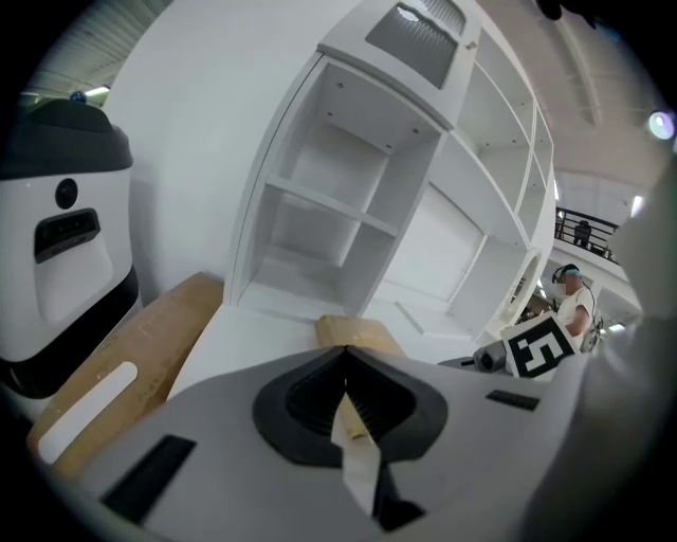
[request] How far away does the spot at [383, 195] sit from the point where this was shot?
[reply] Around 16.0 inches.
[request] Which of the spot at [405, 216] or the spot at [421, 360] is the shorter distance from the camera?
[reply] The spot at [405, 216].
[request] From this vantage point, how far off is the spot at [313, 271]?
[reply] Around 21.6 inches.
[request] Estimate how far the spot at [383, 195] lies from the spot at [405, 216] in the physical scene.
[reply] Around 5.9 inches.
